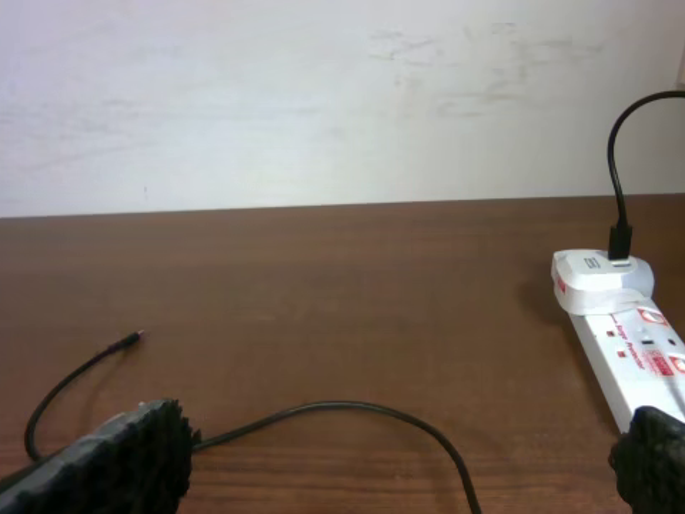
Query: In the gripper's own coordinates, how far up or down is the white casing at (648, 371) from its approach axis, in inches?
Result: Down: 4.9in
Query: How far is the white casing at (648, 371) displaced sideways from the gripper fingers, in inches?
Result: Right: 6.2in
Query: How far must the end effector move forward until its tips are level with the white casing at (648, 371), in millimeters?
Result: Around 174mm
